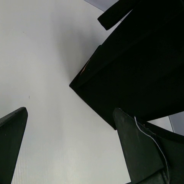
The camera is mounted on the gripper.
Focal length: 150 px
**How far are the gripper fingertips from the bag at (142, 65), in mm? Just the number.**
216

